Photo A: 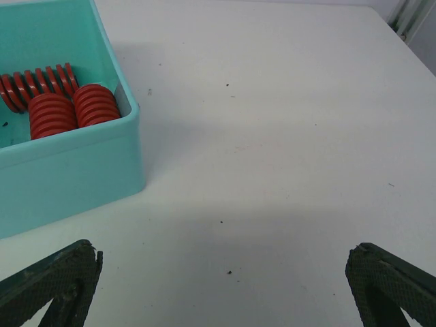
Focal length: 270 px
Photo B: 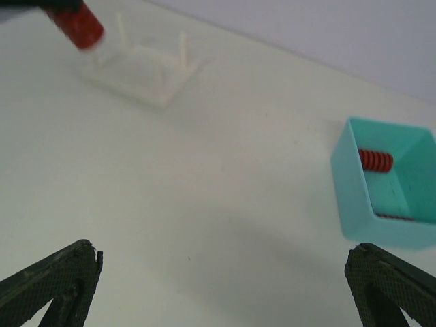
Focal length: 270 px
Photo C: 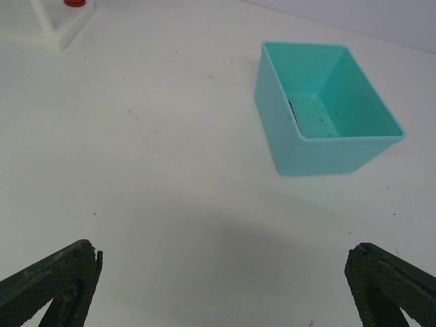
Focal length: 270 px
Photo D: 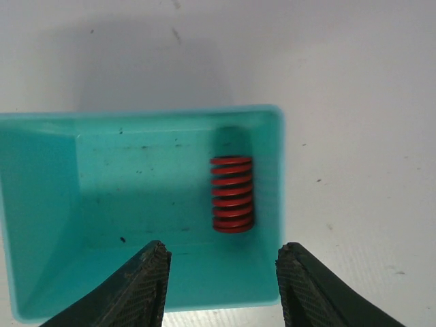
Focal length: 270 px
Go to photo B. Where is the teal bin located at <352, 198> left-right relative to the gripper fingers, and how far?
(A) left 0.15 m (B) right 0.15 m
B
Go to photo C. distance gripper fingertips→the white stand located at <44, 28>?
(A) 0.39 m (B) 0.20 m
A
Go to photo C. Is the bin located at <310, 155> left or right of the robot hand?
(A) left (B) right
B
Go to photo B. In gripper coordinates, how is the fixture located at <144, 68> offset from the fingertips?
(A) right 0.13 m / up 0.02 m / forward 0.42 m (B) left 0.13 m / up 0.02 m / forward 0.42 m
B
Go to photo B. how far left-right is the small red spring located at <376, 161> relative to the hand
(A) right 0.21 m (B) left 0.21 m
A
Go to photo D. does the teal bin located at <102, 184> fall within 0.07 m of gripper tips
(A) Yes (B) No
B
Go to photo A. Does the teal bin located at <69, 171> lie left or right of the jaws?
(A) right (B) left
B
